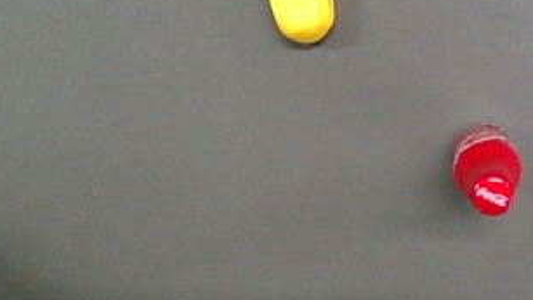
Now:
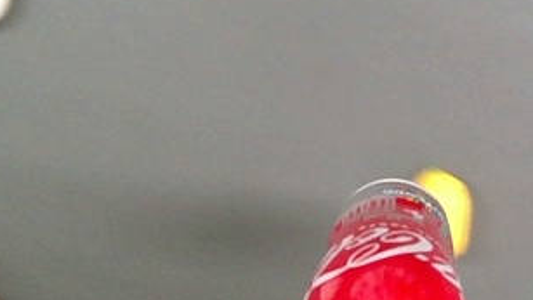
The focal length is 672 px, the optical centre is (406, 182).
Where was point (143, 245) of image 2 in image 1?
[20, 100]
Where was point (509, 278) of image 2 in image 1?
[394, 49]
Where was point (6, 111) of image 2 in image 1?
out of view
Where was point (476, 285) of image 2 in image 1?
[361, 64]
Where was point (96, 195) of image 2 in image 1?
out of view
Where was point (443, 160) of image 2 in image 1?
out of view
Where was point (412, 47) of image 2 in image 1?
out of view
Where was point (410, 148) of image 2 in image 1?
out of view
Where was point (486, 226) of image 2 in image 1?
out of view
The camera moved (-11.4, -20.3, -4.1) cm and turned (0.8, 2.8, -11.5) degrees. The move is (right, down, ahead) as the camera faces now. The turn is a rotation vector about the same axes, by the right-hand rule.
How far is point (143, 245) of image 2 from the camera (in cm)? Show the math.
In image 1: (20, 100)
Lens distortion: small
Corrected for the turn = (20, 100) rotated by (-0.8, -2.8, 11.5) degrees = (0, 27)
Shift in y = 27 − 245 = -218 px
Pixels from centre = 27 − 182 = -155 px
Depth = (focal length × move down − pixels from centre × move ahead) ÷ shift = (672 × (-20.3) − (-155) × (-4.1)) ÷ (-218) = (-13641.6 − 635.5) ÷ (-218) = -14277.1 ÷ (-218) = 65.5 cm
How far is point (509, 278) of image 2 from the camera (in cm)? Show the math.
In image 1: (394, 49)
Lens distortion: small
Corrected for the turn = (394, 49) rotated by (-0.8, -2.8, 11.5) degrees = (387, 56)
Shift in y = 56 − 278 = -222 px
Pixels from centre = 56 − 182 = -126 px
Depth = (focal length × move down − pixels from centre × move ahead) ÷ shift = (672 × (-20.3) − (-126) × (-4.1)) ÷ (-222) = (-13641.6 − 516.6) ÷ (-222) = -14158.2 ÷ (-222) = 63.8 cm
